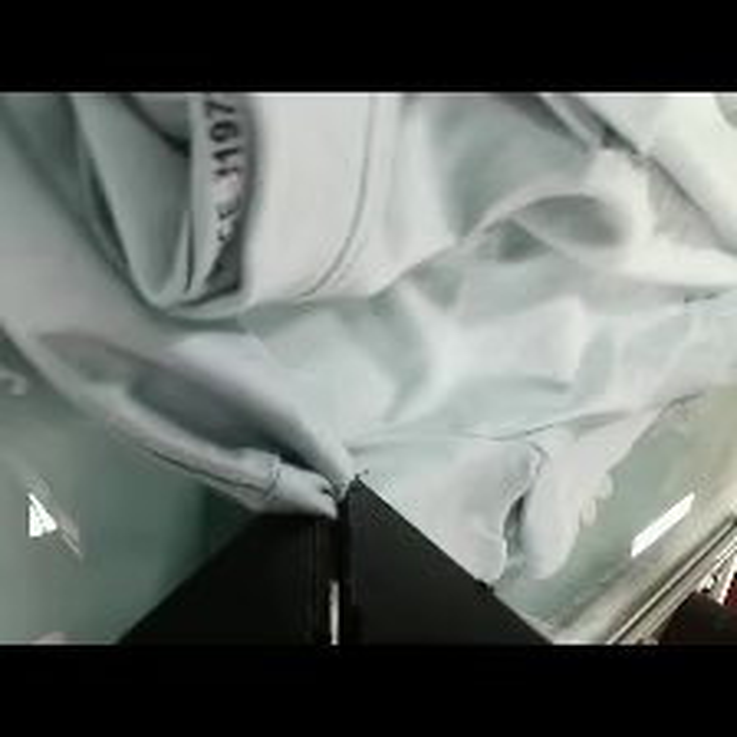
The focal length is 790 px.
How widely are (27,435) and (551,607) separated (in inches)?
13.77

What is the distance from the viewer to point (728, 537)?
677mm

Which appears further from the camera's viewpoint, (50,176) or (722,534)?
(722,534)

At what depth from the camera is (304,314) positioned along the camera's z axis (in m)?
0.201

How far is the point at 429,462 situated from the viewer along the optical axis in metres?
0.258

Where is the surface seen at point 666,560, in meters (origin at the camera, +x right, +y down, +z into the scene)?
(0.237, 0.132, 0.581)

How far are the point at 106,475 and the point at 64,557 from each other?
0.021 meters

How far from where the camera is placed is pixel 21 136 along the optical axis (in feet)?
0.434

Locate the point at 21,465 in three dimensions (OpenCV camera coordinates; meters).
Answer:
(-0.066, 0.017, 0.161)

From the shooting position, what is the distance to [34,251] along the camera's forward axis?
0.454 ft

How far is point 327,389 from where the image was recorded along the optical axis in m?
0.215

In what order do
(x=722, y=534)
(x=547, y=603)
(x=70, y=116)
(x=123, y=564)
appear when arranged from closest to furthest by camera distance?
(x=70, y=116) < (x=123, y=564) < (x=547, y=603) < (x=722, y=534)

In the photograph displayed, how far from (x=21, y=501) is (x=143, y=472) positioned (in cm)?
2.9

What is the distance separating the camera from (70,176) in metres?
0.140

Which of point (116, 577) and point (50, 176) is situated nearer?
point (50, 176)

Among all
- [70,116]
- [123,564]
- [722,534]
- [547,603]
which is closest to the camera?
[70,116]

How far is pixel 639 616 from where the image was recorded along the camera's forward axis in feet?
1.887

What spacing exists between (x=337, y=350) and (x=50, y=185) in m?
0.095

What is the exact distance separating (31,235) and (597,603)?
0.452 m

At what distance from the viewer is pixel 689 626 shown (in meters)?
0.624

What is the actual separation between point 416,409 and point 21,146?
145 mm

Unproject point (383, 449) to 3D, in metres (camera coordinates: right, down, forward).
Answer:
(0.012, 0.021, 0.245)
